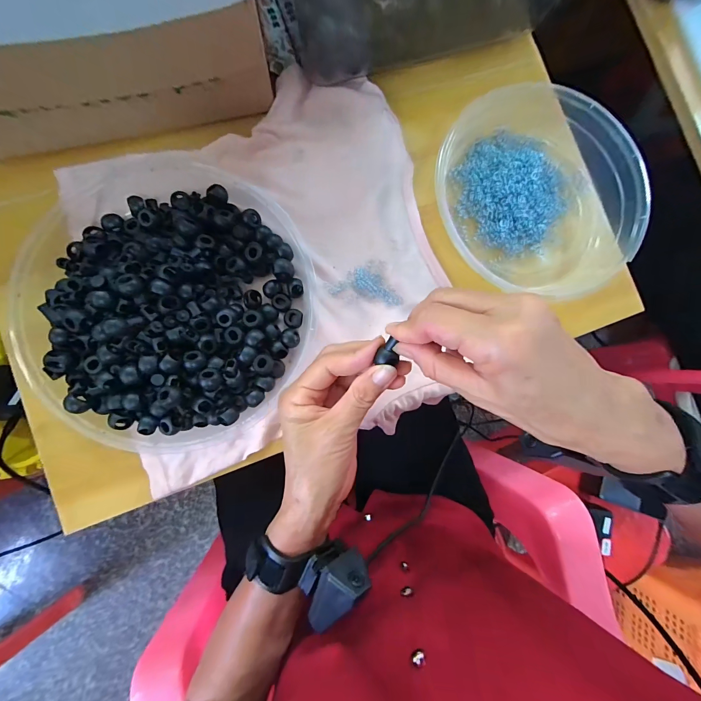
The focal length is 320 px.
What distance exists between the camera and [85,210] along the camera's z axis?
29.0 centimetres

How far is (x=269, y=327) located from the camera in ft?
0.92

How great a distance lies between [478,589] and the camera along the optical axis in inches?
9.72

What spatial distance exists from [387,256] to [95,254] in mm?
254

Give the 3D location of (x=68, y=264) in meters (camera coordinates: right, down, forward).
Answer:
(-0.240, -0.073, 0.268)

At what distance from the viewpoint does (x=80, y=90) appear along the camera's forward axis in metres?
0.24

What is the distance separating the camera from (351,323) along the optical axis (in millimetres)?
297

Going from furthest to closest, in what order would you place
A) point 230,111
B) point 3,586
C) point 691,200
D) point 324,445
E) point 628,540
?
point 3,586 > point 628,540 > point 691,200 > point 230,111 > point 324,445

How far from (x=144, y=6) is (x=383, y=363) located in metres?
0.27

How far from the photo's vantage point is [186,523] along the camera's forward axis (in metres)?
0.76

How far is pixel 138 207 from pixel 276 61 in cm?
19.8

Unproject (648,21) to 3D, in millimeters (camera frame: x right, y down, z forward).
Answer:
(407, -449, 430)

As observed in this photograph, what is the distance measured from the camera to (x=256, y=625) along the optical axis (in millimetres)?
246

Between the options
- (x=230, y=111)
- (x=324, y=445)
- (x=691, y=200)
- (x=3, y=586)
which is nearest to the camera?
(x=324, y=445)

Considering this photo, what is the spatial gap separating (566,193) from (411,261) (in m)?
0.18

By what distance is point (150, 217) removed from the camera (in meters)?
0.27

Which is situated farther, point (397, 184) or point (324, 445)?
point (397, 184)

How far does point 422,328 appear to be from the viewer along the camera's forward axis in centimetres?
18.2

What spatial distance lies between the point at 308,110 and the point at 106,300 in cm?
25.5

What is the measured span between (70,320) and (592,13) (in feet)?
3.31

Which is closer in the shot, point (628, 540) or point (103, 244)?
point (103, 244)

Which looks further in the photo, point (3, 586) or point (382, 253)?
point (3, 586)

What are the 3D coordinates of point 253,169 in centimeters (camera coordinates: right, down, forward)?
(-9.2, -17.2, 29.9)
